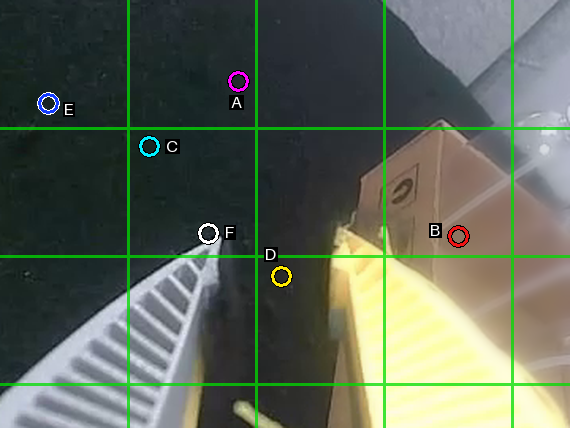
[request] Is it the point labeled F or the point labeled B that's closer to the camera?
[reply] the point labeled F
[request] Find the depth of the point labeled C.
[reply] 26.6cm
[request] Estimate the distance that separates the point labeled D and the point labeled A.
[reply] 9.3cm
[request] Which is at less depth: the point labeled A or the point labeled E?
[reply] the point labeled E
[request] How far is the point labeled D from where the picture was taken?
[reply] 28.0cm
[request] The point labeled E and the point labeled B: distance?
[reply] 18.5cm
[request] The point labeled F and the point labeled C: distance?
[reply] 3.9cm
